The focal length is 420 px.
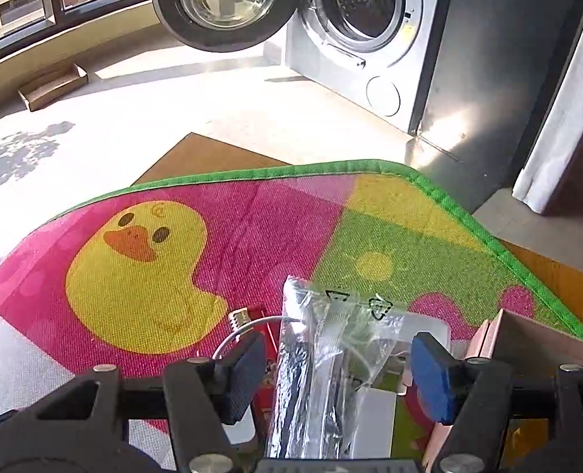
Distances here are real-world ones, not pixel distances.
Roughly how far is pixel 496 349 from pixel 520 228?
98.0 cm

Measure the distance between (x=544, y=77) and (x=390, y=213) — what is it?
0.85 metres

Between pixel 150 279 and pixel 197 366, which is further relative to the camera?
pixel 150 279

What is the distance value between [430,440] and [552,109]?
0.98 metres

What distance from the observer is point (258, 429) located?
19.7 centimetres

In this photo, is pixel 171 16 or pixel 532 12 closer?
pixel 532 12

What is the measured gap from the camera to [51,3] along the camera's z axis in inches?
56.55

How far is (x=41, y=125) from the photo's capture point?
4.450ft

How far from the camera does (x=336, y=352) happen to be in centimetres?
18.6

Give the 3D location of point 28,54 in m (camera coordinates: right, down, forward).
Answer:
(-1.151, -0.768, 1.449)

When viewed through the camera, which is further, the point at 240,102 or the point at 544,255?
the point at 240,102

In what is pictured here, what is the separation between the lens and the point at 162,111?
4.574 ft

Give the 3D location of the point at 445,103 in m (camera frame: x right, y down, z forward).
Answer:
(0.442, -0.391, 1.136)

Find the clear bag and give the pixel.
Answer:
(332, 369)

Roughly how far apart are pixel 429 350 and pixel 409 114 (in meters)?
1.25

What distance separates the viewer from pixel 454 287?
0.27 meters

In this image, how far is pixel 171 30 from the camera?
1280mm

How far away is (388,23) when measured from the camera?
1.17m
